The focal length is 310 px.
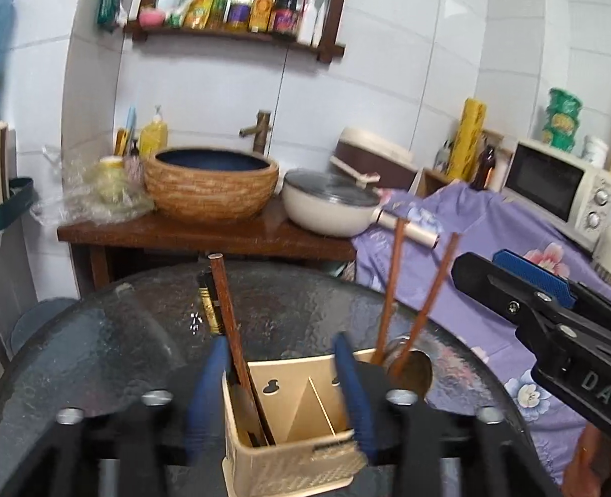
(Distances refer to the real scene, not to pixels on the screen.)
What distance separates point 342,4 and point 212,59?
524mm

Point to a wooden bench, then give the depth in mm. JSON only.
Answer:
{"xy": [202, 234], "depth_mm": 704}

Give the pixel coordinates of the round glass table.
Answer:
[92,364]

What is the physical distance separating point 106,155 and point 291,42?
74.3cm

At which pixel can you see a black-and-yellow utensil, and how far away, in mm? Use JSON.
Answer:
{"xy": [208, 304], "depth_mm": 178}

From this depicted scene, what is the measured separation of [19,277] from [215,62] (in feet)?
3.108

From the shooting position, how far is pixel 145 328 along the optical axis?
40.2 cm

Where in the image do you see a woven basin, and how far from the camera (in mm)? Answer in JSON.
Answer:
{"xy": [212, 184], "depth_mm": 682}

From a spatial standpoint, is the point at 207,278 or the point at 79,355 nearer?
the point at 207,278

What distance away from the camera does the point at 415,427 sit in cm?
6.6

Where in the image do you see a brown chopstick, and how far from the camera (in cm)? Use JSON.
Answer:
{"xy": [232, 319], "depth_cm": 17.3}

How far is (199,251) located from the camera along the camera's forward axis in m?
0.736

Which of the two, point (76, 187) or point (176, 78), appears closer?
point (76, 187)

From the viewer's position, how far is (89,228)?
0.622 meters

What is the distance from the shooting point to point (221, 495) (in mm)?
221

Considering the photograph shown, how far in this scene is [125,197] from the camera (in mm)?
679

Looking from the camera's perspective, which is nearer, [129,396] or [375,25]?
[129,396]

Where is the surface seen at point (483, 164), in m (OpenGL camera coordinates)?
(0.679, 0.321, -0.989)

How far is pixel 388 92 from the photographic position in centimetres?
110.2

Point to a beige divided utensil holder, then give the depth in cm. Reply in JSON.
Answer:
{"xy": [292, 464], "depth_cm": 17.1}

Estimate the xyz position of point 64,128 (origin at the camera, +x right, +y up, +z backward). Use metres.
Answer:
(-0.591, 0.312, -0.546)

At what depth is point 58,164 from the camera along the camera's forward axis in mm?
565

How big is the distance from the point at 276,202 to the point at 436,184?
725 mm
